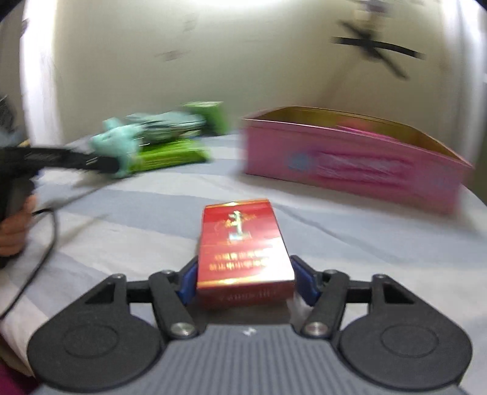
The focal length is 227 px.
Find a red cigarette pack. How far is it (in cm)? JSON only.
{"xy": [243, 249], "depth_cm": 12.0}
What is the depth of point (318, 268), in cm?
15.7
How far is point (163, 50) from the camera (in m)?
0.45
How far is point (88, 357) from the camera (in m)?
0.04
